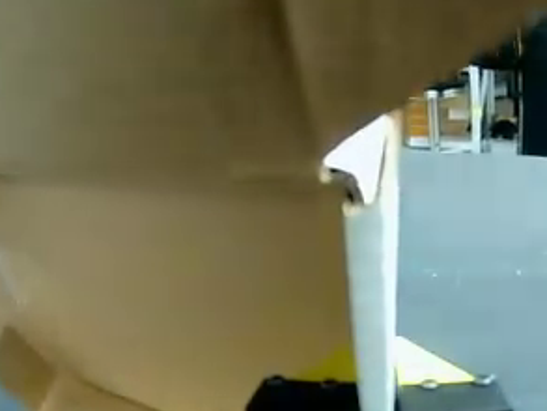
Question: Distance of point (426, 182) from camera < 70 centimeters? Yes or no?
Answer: Yes

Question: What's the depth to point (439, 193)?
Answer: 39.6 centimeters

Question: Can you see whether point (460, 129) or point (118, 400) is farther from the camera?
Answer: Point (460, 129)

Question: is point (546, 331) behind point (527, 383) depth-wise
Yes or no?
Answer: Yes

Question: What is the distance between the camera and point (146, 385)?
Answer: 16.4 centimeters

